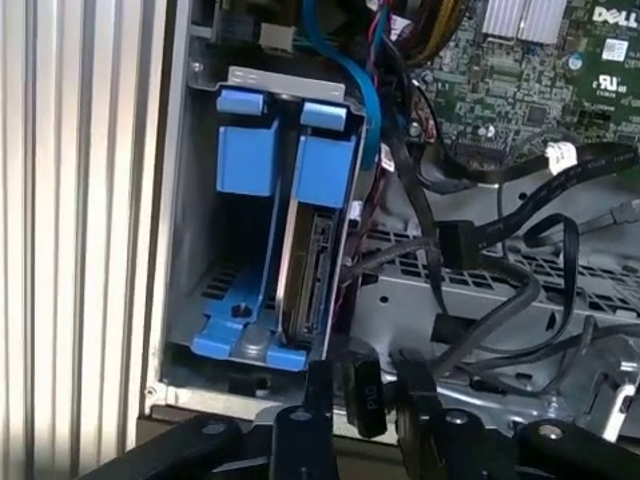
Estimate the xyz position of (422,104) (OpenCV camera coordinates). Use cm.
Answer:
(6.3, -8.2, 31.9)

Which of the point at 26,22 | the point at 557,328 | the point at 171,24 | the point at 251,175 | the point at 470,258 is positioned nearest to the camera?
the point at 470,258

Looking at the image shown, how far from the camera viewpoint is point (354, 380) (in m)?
0.15

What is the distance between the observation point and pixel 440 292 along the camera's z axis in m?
0.27

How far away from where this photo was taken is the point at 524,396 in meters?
0.27

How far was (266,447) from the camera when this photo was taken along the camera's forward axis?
11.1cm

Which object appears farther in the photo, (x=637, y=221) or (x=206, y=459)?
(x=637, y=221)

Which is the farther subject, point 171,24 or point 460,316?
point 460,316

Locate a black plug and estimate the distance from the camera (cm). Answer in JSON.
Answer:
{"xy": [358, 372], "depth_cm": 15.3}

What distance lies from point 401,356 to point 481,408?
0.05 metres

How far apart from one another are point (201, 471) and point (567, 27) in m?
0.31

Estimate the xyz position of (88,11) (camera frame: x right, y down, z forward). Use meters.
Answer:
(-0.152, -0.150, 0.338)

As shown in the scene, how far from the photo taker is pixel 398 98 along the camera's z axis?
25.3 centimetres

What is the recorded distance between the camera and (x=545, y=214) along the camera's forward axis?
34.7cm

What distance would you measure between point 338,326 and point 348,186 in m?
0.10

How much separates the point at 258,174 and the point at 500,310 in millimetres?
134

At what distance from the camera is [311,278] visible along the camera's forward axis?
0.733 feet

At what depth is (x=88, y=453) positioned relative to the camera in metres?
0.27
